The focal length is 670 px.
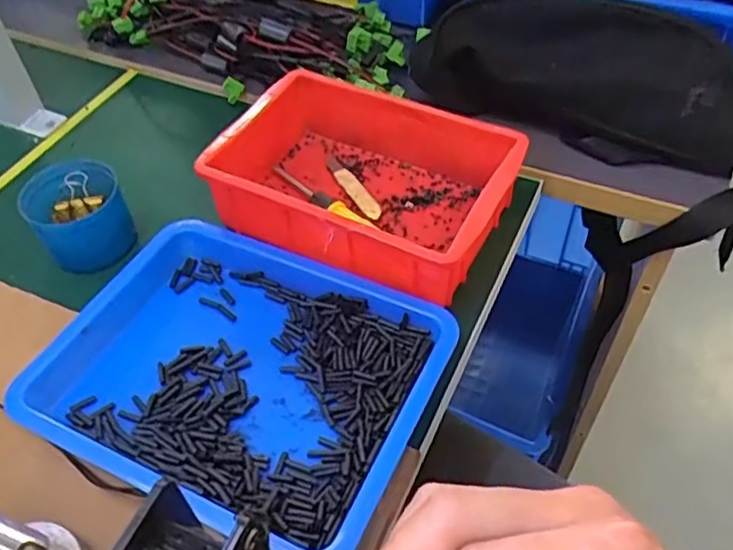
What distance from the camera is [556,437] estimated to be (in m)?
0.75

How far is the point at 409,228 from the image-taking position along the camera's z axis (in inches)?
19.16

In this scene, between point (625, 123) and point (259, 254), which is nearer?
point (259, 254)

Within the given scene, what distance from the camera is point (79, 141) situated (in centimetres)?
57.4

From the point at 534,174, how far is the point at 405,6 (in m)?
0.24

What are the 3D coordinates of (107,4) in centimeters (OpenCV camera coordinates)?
(-26.0, -27.2, 67.1)

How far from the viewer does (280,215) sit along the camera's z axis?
0.44 meters

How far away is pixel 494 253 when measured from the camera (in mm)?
479

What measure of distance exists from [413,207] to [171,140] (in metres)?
0.24

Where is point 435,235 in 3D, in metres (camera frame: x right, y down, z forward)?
(0.050, -0.029, 0.480)

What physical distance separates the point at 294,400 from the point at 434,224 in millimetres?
170

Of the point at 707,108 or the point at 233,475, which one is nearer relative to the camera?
the point at 233,475

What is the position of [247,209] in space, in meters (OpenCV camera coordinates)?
(-0.081, -0.045, 0.454)

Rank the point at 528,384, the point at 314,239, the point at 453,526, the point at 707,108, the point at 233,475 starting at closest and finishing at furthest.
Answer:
the point at 453,526 → the point at 233,475 → the point at 314,239 → the point at 707,108 → the point at 528,384

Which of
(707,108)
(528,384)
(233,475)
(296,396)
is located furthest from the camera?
(528,384)

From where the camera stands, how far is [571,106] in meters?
0.51

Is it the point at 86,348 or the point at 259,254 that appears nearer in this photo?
the point at 86,348

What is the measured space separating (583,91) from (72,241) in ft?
1.26

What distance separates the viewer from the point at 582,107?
1.658 feet

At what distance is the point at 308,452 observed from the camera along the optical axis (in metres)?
0.37

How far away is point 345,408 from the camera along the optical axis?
38.7cm

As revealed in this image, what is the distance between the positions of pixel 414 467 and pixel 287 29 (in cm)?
39.5

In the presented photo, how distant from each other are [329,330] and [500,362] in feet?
2.55
